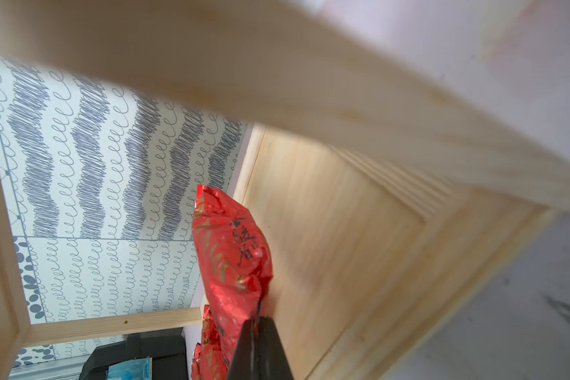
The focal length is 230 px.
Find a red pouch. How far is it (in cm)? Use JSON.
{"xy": [232, 278], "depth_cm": 10.0}
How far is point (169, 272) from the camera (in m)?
0.469
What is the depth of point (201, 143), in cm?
32.9
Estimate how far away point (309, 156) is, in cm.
14.0
